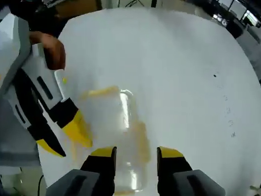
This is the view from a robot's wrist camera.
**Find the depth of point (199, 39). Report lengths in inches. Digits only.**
13.3

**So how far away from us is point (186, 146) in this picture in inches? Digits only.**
7.9

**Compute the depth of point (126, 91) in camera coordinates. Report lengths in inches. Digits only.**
9.6

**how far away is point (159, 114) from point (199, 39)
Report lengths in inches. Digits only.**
15.7

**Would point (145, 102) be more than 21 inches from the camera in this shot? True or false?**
false

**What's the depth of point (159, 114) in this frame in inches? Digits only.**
8.9

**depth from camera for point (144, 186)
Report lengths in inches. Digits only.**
6.7

